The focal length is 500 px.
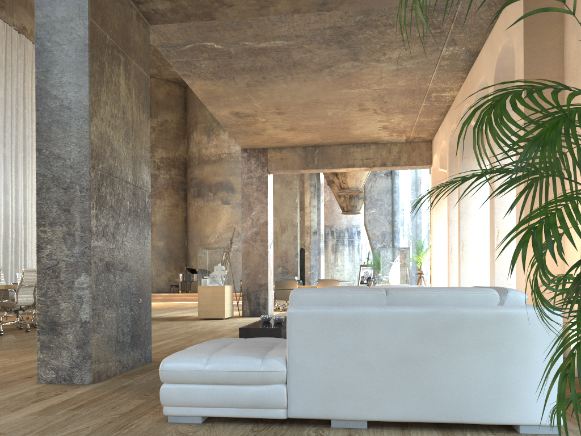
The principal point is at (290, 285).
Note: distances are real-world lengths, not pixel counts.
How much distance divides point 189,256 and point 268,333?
75.6 ft

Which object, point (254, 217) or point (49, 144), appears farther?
point (254, 217)

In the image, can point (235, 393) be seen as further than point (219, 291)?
No

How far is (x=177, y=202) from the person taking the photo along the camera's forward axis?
26.8 meters

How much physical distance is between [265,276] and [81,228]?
7699mm

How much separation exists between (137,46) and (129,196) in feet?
4.63

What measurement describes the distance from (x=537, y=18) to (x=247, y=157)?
7.32m

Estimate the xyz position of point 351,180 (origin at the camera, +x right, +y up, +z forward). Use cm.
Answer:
(189, 323, 1541)

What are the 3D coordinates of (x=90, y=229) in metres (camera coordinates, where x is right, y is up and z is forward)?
(-1.50, 0.42, 3.74)

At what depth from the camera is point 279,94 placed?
8.16 meters

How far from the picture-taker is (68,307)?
3759mm

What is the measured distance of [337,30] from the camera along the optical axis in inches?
241

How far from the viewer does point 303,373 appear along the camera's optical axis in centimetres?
257

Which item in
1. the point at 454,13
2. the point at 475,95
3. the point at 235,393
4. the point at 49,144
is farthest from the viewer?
the point at 475,95

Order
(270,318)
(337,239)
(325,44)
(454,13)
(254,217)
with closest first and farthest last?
(270,318) → (454,13) → (325,44) → (254,217) → (337,239)

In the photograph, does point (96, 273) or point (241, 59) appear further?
point (241, 59)

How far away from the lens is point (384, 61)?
6.96 metres

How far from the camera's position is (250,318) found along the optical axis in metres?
10.9

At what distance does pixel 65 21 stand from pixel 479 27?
15.6ft

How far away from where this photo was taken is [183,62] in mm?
6960

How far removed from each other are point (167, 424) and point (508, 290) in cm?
193

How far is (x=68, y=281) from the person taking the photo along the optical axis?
3761 millimetres

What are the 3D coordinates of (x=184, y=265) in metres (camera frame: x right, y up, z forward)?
(-5.80, 1.09, 27.18)
